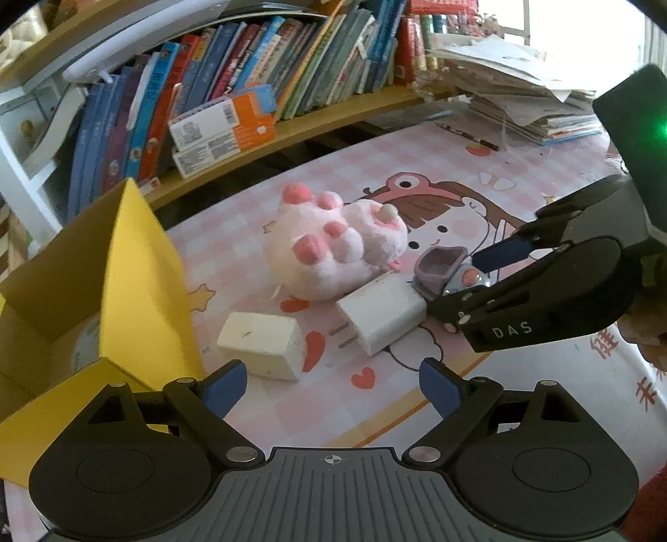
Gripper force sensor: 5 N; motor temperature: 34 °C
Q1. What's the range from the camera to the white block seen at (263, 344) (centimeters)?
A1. 19.0 cm

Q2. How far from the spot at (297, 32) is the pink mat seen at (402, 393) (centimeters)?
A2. 50.4 cm

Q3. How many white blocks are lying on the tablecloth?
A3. There are two white blocks on the tablecloth.

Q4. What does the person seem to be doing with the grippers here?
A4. They seem to be using hand-held grippers to pick up small items from the table, perhaps to put them in a box.

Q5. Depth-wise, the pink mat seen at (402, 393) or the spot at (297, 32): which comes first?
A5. The pink mat seen at (402, 393)

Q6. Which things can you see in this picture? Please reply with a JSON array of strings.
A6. ["yellow open box", "white blocks", "pink and white plush toy", "small shoe-like object", "black grippers", "books", "wooden shelf", "stack of papers", "small orange and white boxes", "pink checked tablecloth"]

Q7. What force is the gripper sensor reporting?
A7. 5 N

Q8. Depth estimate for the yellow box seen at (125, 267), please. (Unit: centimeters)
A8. 16.7 cm

